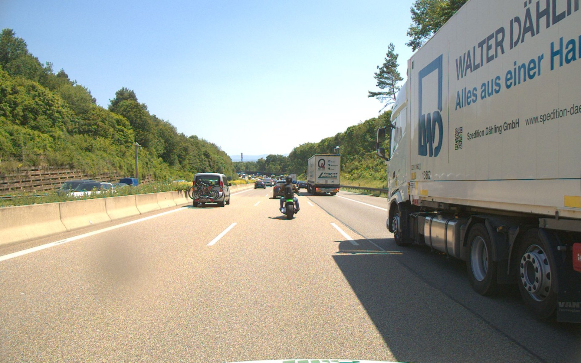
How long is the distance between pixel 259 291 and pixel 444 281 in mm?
2881

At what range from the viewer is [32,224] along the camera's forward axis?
39.7 feet

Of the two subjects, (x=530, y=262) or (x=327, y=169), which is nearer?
(x=530, y=262)

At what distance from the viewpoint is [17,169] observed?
176 feet

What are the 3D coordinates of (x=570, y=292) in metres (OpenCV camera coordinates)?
(2.65, 1.05, 4.70)

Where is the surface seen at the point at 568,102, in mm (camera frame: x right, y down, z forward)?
(2587, -689, 4624)

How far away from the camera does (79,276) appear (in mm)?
7553

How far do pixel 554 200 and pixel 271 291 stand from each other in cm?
366

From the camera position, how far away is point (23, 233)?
1157 centimetres

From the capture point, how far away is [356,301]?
610 centimetres

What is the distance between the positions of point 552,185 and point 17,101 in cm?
7099

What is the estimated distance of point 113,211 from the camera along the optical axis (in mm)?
17827

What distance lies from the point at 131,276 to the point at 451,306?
4.73m

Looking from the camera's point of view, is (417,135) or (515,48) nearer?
(515,48)

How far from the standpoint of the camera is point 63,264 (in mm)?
8348

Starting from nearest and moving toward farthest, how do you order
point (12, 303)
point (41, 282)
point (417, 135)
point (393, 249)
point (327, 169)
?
point (12, 303) → point (41, 282) → point (417, 135) → point (393, 249) → point (327, 169)

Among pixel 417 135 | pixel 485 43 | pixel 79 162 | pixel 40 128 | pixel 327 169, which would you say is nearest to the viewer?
pixel 485 43

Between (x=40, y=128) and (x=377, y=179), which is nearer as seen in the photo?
(x=40, y=128)

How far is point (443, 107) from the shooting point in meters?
8.24

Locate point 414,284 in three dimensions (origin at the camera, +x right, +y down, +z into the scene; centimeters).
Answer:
(172, 146, 706)

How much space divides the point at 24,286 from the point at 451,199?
656 centimetres

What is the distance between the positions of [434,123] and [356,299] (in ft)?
12.7

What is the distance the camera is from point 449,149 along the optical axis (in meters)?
7.94
